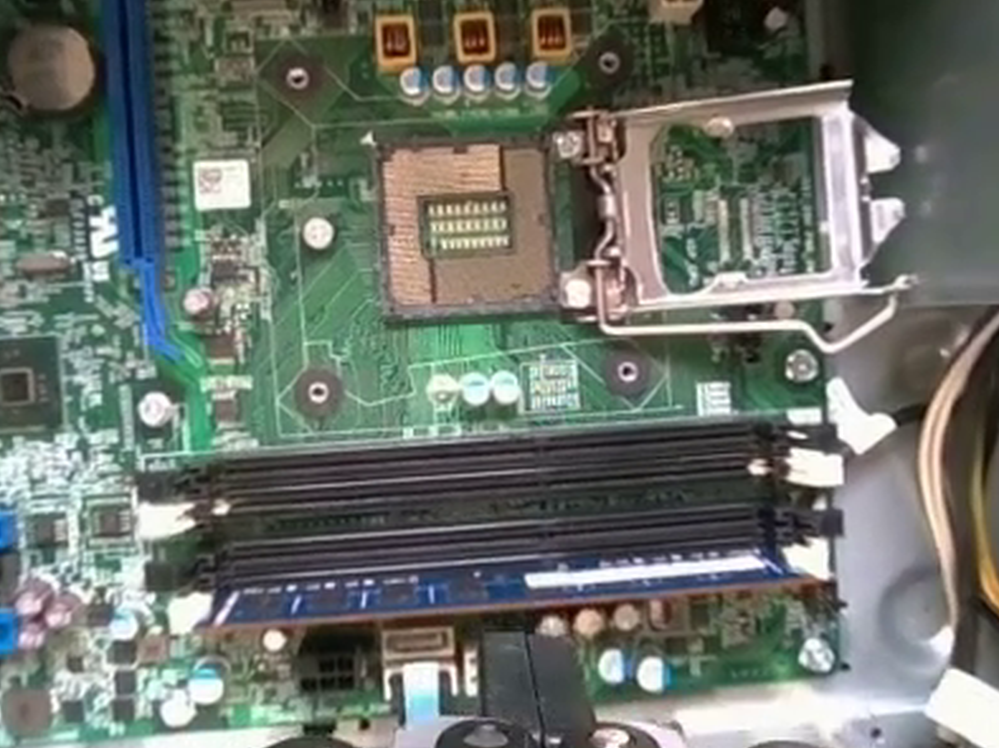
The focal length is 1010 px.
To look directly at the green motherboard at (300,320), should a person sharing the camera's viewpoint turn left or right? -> left
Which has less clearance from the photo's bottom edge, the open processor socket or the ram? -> the ram
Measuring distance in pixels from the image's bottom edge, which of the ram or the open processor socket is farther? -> the open processor socket
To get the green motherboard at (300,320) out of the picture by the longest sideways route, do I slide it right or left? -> right
